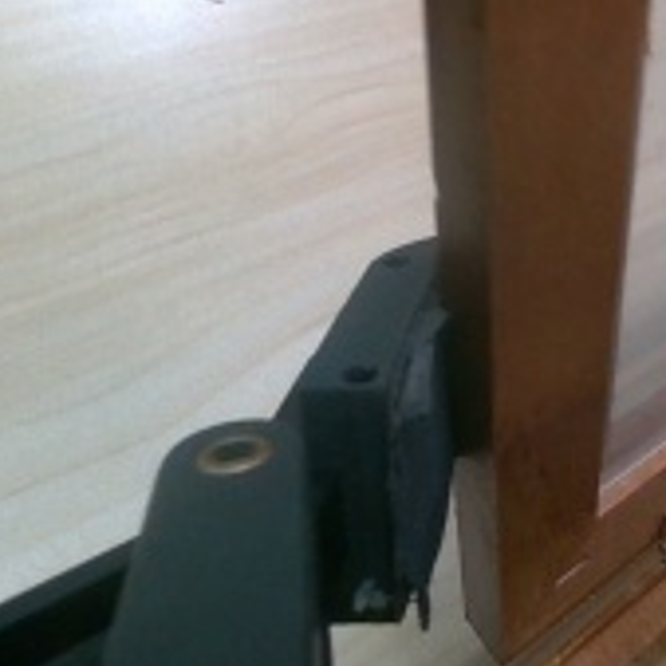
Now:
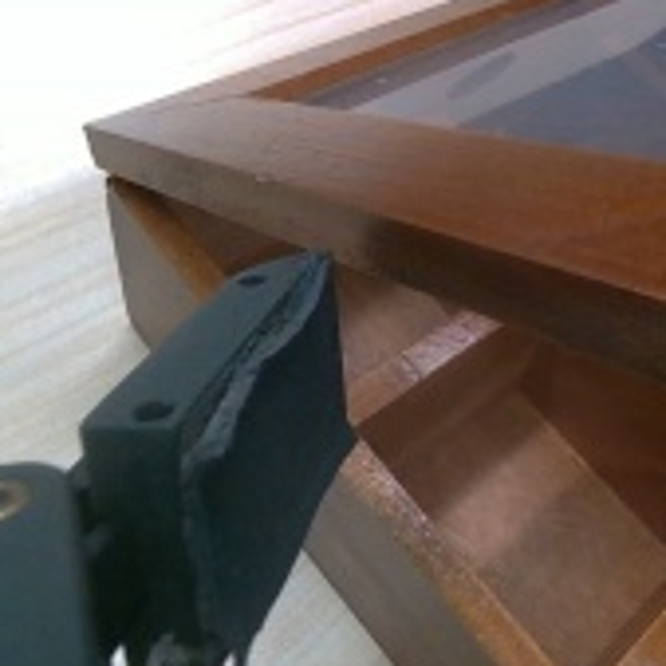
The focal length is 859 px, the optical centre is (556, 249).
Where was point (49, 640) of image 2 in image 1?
on the gripper
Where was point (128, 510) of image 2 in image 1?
on the gripper
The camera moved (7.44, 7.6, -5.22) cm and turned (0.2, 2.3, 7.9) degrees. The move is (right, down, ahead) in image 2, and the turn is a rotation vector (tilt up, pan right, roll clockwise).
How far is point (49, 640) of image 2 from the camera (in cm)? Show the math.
Match in image 1: it moves with the camera, so can't triangulate
Estimated depth ≈ 5.0 cm
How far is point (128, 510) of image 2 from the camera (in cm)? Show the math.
Match in image 1: it moves with the camera, so can't triangulate
Estimated depth ≈ 6.5 cm
